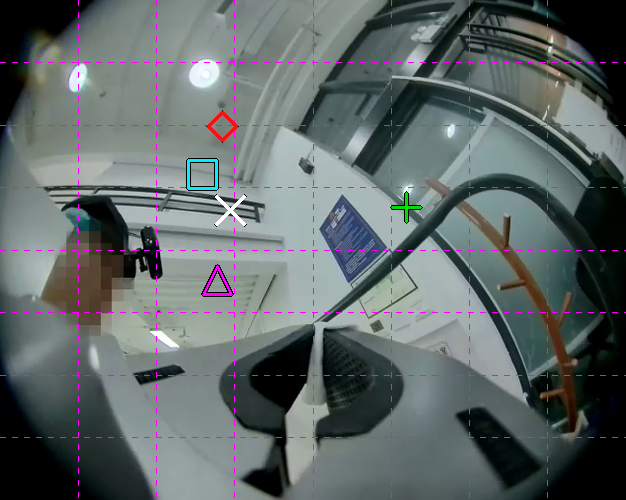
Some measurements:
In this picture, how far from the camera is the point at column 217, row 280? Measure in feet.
5.8
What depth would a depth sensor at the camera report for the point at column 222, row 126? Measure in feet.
8.4
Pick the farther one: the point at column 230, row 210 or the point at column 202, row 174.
point at column 202, row 174
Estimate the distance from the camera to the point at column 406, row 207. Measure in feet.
3.0
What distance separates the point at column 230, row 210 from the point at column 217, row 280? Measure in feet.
3.3
